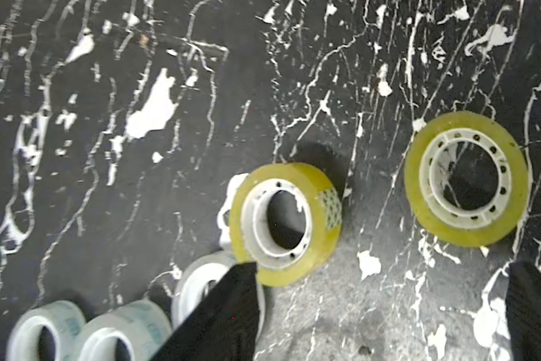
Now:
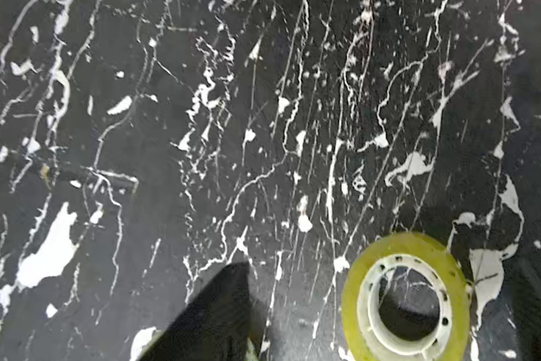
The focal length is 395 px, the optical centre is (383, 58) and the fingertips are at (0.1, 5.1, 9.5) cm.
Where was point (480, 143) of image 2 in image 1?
out of view
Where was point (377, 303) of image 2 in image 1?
[438, 173]
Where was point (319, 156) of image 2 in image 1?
[399, 28]
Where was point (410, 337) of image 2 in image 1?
[466, 205]
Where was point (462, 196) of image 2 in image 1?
out of view
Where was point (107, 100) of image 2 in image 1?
out of view
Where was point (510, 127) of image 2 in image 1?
out of view
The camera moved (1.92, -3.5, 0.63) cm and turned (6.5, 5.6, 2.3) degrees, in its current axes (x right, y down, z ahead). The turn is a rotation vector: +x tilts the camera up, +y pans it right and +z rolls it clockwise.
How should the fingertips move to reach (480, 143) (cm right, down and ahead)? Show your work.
Same point in image 1: out of view, so can't triangulate
Depth ≈ 17.3 cm
Right of the camera ≈ 4.2 cm
Down from the camera ≈ 3.5 cm
From the fingertips = (right, down, depth) - fingertips = (4.2, 3.5, 17.3) - (0.1, 5.1, 9.5) = (4.1, -1.6, 7.8) cm
Between the fingers? no
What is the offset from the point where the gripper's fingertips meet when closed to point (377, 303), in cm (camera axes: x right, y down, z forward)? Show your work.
Same point in image 1: (438, 173)
Lens distortion: small, but non-square pixels can throw off triangulation
Depth ≈ 16.2 cm
Right of the camera ≈ -0.2 cm
Down from the camera ≈ 9.4 cm
From the fingertips = (right, down, depth) - fingertips = (-0.2, 9.4, 16.2) - (0.1, 5.1, 9.5) = (-0.3, 4.3, 6.7) cm
Between the fingers? no
